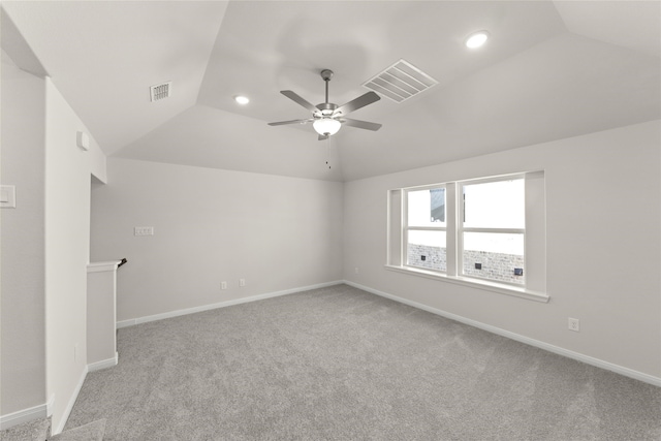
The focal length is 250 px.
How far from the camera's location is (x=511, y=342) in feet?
9.98

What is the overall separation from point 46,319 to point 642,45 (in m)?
4.38

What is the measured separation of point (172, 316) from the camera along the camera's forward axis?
386 cm

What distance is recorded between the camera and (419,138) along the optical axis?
367 centimetres

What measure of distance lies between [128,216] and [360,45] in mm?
3737

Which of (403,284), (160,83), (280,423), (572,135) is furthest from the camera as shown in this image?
(403,284)

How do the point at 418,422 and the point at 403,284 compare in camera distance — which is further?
the point at 403,284

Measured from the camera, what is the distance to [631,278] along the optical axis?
239 cm

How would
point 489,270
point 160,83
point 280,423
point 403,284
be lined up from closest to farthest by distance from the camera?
point 280,423 → point 160,83 → point 489,270 → point 403,284

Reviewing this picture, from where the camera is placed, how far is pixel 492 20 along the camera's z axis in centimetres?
184

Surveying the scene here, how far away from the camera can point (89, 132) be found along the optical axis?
256cm

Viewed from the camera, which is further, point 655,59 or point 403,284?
point 403,284

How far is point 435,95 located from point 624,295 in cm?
274

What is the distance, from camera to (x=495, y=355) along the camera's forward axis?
8.97 feet

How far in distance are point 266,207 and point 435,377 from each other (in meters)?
3.74

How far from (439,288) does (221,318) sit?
3375 millimetres

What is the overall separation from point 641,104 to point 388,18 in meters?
2.37

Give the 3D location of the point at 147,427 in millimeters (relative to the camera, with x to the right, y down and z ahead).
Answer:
(-1300, 1464, 1791)

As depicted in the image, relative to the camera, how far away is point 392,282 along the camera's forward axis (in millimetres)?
4711

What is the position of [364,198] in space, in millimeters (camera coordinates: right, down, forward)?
(711, -459, 5352)

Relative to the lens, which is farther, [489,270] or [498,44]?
[489,270]

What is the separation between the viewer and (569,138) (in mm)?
2734

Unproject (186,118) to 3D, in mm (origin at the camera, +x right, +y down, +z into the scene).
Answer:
(-1878, -1333, 3293)
